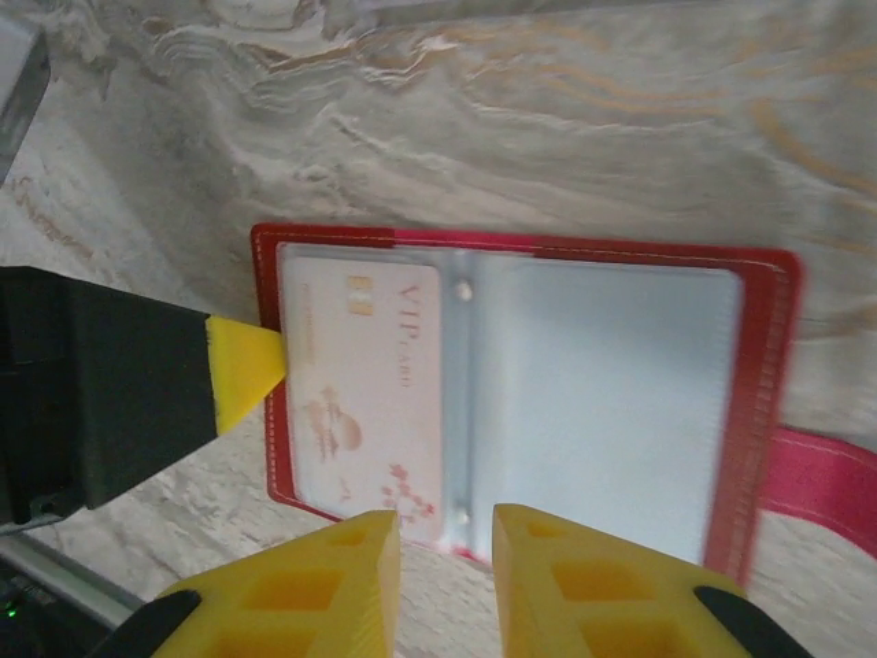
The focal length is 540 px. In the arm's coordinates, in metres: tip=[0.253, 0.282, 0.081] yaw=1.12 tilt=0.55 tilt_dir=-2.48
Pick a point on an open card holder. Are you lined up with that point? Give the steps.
Open card holder: pixel (617, 398)
Where the gripper would land: (547, 421)
Error right in the image ≈ 0.018 m
Error up in the image ≈ 0.009 m
Image right, in the arm's axes = (cos(yaw), sin(yaw)) = (cos(1.12), sin(1.12)) = (0.436, 0.900)
Image up, in the arm's axes = (-sin(yaw), cos(yaw)) = (-0.900, 0.436)
Move = error right × image right + error up × image up = 0.018 × (0.436, 0.900) + 0.009 × (-0.900, 0.436) = (0.000, 0.020) m
New position = tip + move = (0.253, 0.282) + (0.000, 0.020) = (0.253, 0.302) m
Distance to move = √(0.000² + 0.020²) = 0.02000 m
Lined up (within 0.02 m)? 0.02000 ≥ 0.02, so no
